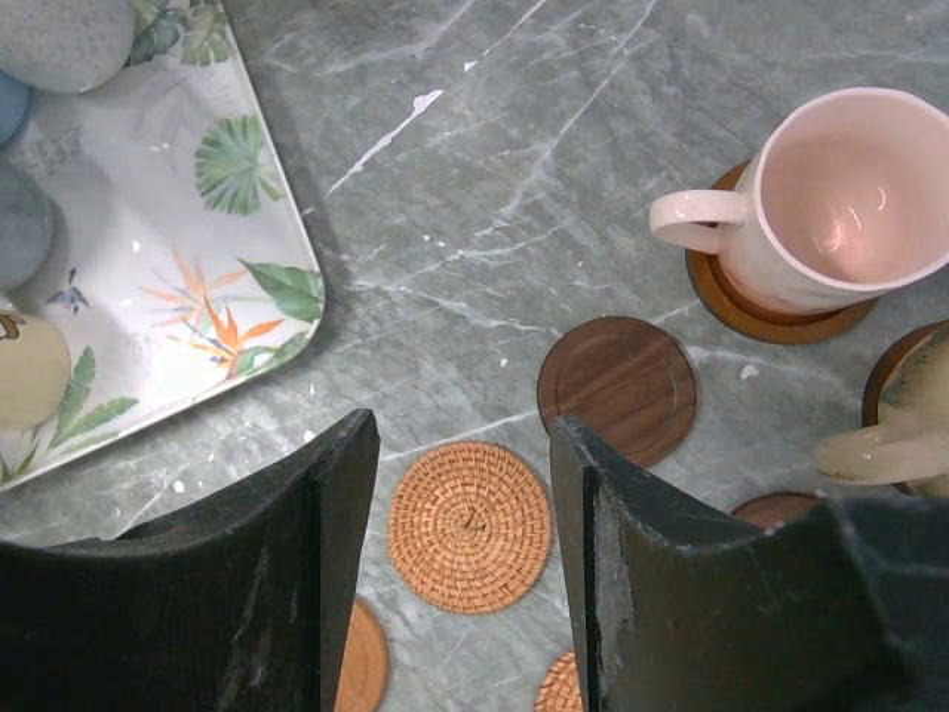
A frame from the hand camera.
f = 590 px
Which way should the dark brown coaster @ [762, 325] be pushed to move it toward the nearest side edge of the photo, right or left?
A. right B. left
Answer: A.
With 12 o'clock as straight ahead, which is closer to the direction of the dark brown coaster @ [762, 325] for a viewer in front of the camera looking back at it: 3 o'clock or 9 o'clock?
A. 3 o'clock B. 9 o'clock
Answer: B.
